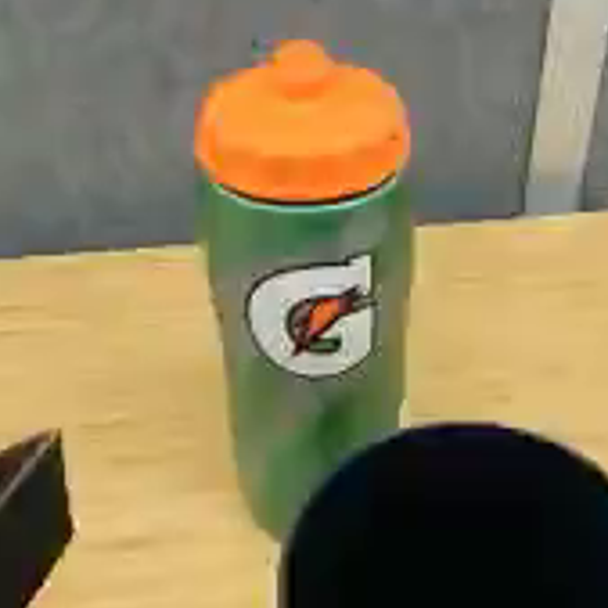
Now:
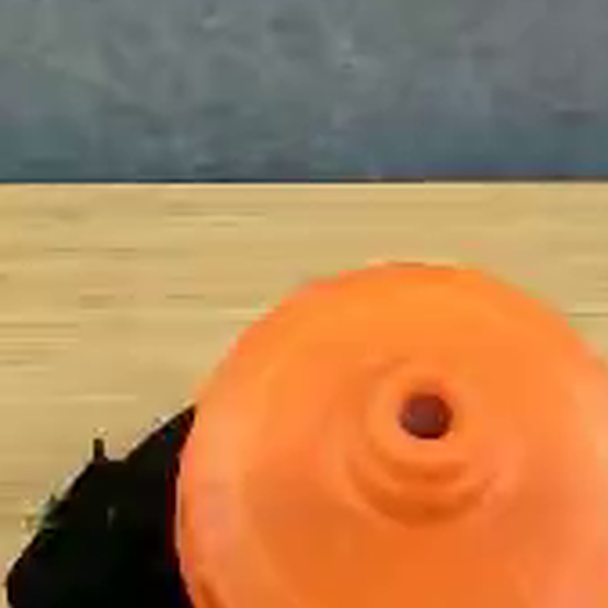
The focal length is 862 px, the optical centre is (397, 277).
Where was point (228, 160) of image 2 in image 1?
[180, 240]
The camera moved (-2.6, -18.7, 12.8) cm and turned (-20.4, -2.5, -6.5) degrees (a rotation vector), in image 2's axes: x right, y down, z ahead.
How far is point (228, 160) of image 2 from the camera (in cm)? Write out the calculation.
Match in image 1: (180, 240)
Lens distortion: small
Without the rotation = (180, 240) rotated by (20.4, 2.5, 6.5) degrees = (227, -109)
Shift in y = -109 - 160 = -269 px
Pixels from centre = -109 - 277 = -386 px
Depth = (focal length * move down - pixels from centre * move ahead) / shift = (862 * (-18.7) - (-386) * 12.8) / (-269) = (-16119.4 - (-4940.8)) / (-269) = -11178.6 / (-269) = 41.6 cm
